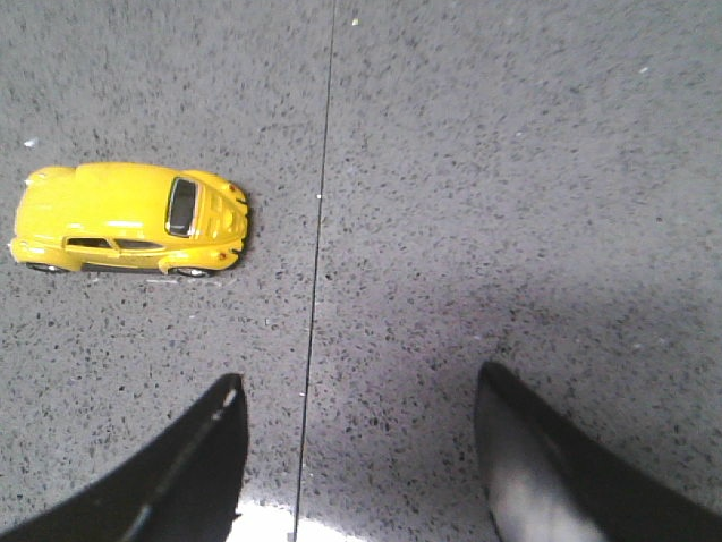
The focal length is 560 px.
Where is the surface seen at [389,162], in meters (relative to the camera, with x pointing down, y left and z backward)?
(-0.053, -0.014, -0.272)

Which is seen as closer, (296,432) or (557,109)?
(296,432)

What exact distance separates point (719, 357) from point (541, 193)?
0.100 meters

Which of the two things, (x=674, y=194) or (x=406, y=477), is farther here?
(x=674, y=194)

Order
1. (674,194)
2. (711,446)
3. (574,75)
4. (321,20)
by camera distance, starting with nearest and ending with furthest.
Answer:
(711,446)
(674,194)
(574,75)
(321,20)

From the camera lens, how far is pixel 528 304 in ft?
0.811

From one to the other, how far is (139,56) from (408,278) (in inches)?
7.50

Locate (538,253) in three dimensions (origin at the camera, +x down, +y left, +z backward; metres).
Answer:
(-0.008, -0.080, -0.254)

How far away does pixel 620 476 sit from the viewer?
0.244 ft

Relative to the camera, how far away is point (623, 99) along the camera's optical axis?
0.273m

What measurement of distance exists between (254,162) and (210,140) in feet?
0.089

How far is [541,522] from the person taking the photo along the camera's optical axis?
0.084 meters

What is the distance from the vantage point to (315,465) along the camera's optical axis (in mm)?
234

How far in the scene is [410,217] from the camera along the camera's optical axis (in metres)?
0.263

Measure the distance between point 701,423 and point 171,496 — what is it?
226 millimetres

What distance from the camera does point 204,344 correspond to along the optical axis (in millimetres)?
252

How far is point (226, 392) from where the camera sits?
4.02 inches

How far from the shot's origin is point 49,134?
29.0 centimetres

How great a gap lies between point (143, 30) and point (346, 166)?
0.142 m

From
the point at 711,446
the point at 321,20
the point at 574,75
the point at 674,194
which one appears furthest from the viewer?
the point at 321,20

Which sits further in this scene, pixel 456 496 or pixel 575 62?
pixel 575 62

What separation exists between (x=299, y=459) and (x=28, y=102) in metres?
0.234

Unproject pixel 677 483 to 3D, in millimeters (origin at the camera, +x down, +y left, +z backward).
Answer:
(83, -124, -224)
